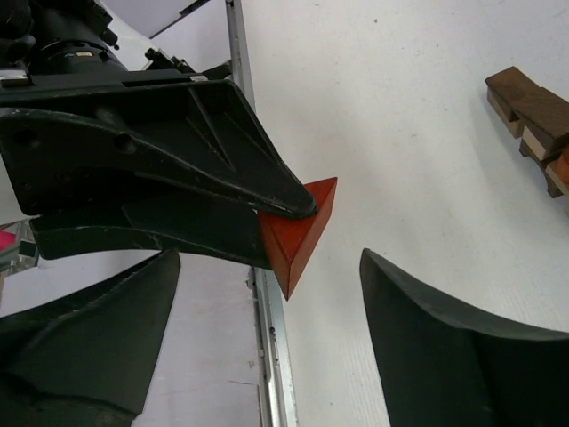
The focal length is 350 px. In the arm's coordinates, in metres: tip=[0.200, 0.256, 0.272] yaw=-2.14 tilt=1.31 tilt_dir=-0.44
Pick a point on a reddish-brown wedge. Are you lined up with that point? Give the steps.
Reddish-brown wedge: at (298, 227)
Going straight down, the gripper lands at: (273, 259)
Gap right in the picture ~ 0.014 m
Gap up in the picture ~ 0.012 m
Picture right, in the arm's axes = (cos(yaw), sin(yaw)) = (cos(-2.14), sin(-2.14)) = (-0.539, -0.842)
Picture up, in the arm's axes = (-sin(yaw), cos(yaw)) = (0.842, -0.539)
Move = gap right * picture right + gap up * picture up = 0.014 * (-0.539, -0.842) + 0.012 * (0.842, -0.539) = (0.003, -0.018) m
Target = tip + move = (0.200, 0.256) + (0.003, -0.018) = (0.203, 0.238) m
Distance to move = sqrt(0.003**2 + (-0.018)**2) = 0.018 m
Lined up (within 0.02 m)? 0.018 < 0.02, so yes
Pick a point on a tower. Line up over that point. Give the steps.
Tower: at (533, 124)
Going straight down, the gripper lands at: (273, 259)
Gap right in the picture ~ 0.152 m
Gap up in the picture ~ 0.141 m
Picture right, in the arm's axes = (cos(yaw), sin(yaw)) = (cos(-2.14), sin(-2.14)) = (-0.539, -0.842)
Picture up, in the arm's axes = (-sin(yaw), cos(yaw)) = (0.842, -0.539)
Move = gap right * picture right + gap up * picture up = 0.152 * (-0.539, -0.842) + 0.141 * (0.842, -0.539) = (0.037, -0.204) m
Target = tip + move = (0.200, 0.256) + (0.037, -0.204) = (0.237, 0.052) m
Distance to move = sqrt(0.037**2 + (-0.204)**2) = 0.207 m
Lined up before the move (within 0.02 m)? 0.207 >= 0.02, so no
